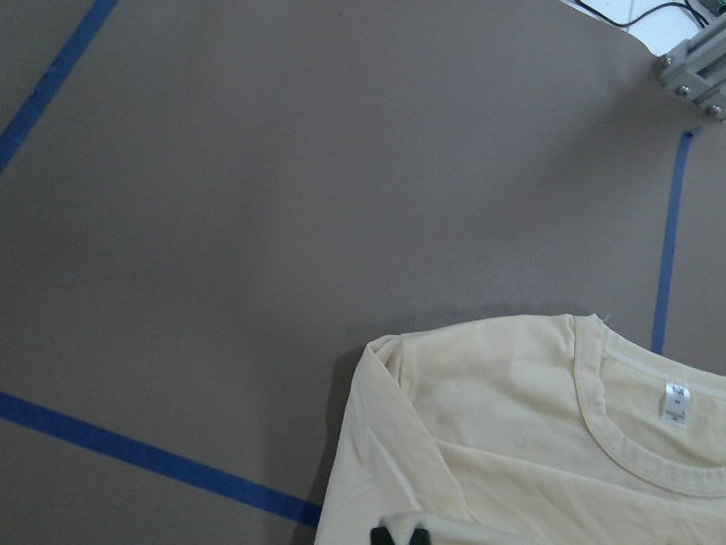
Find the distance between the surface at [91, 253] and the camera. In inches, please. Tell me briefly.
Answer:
Along the camera's viewing axis, the surface at [91, 253] is 10.2 inches out.
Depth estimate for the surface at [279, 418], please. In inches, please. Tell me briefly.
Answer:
The range from the camera to the surface at [279, 418] is 10.5 inches.
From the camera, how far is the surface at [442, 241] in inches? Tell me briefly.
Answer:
Relative to the camera, the surface at [442, 241] sits at a depth of 12.7 inches.
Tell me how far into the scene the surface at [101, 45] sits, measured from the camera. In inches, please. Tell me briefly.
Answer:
Looking through the camera, the surface at [101, 45] is about 11.4 inches away.
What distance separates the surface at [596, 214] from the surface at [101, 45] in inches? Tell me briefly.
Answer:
distance from the surface at [596, 214] to the surface at [101, 45] is roughly 12.8 inches
